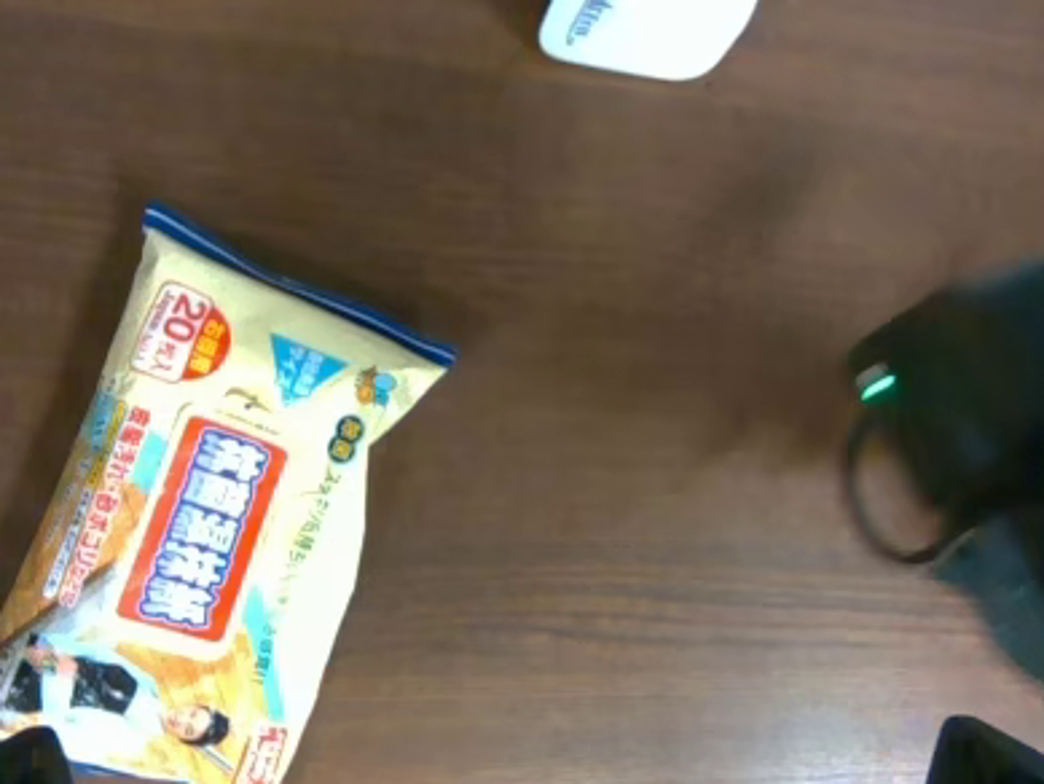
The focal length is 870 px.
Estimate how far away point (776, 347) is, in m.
0.448
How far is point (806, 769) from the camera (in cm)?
44.7
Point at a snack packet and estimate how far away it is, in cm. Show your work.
Pixel: (178, 597)
Opposite edges: (111, 769), (302, 287)
Size in the image = sqrt((302 - 111)^2 + (769 - 287)^2) = 518 px
Real size ≈ 20.9 cm
Distance = focal length * real size / size in the image = 870 * 20.9 / 518 = 35.1 cm
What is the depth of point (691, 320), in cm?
43.6
